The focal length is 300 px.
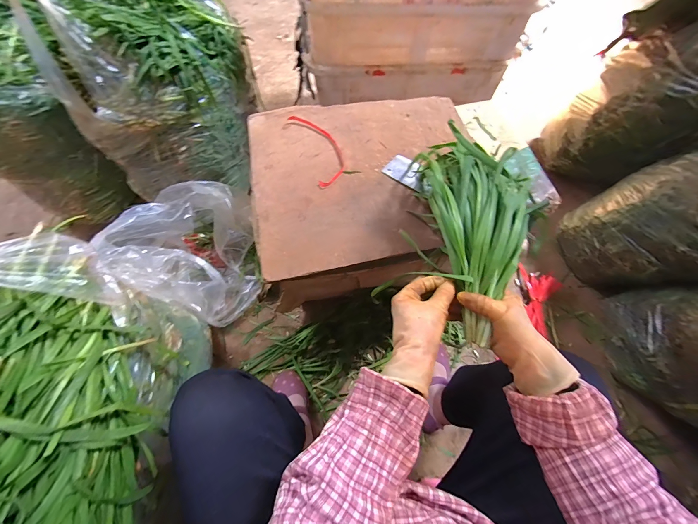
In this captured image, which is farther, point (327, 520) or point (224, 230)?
point (224, 230)

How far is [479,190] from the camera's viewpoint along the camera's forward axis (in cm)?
43.6

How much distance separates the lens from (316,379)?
821 mm

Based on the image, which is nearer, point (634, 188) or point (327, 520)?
point (327, 520)

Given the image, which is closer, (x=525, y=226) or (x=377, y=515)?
(x=377, y=515)

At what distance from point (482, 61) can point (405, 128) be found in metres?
0.401

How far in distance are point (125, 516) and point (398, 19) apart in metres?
1.129

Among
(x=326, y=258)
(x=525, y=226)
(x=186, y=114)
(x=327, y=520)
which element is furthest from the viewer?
(x=186, y=114)

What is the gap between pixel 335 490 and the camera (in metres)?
0.282

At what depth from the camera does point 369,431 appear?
32.0 centimetres

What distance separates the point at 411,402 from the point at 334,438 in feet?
0.300

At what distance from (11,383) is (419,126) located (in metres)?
0.832

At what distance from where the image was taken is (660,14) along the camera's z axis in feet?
2.383

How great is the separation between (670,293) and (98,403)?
1167mm

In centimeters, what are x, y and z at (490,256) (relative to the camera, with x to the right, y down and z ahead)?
(19.1, -0.7, 40.5)

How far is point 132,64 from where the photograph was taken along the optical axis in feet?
1.985

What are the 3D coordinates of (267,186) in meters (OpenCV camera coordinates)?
(-0.180, -0.168, 0.662)

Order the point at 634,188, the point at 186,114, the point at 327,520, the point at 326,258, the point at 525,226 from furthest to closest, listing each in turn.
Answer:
the point at 634,188
the point at 186,114
the point at 326,258
the point at 525,226
the point at 327,520

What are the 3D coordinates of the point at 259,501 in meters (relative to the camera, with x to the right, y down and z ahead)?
(-0.106, 0.283, 0.354)

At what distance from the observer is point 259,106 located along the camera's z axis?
105.1 cm

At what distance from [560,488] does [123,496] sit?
21.17 inches

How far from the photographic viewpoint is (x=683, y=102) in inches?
28.87

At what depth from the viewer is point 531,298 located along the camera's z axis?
0.914 m
